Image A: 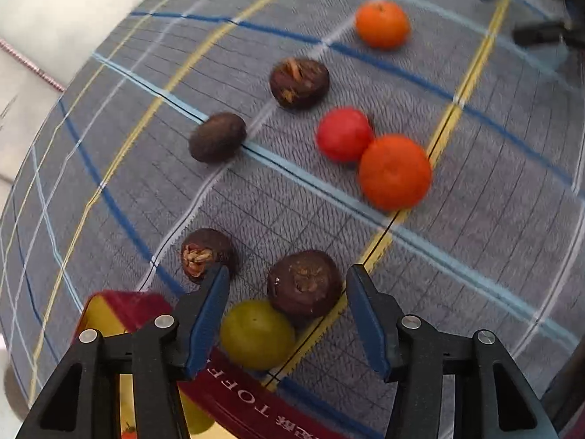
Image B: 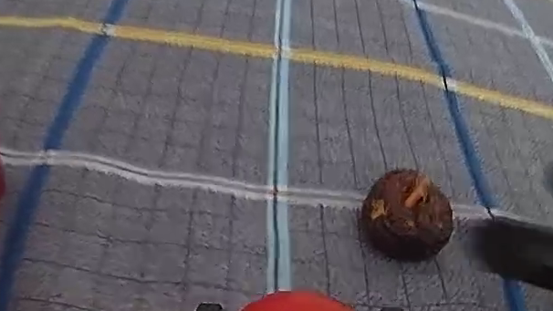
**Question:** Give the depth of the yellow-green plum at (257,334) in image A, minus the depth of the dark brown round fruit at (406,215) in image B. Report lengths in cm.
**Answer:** -11 cm

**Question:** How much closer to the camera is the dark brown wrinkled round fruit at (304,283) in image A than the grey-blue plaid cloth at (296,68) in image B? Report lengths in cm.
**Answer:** 19 cm

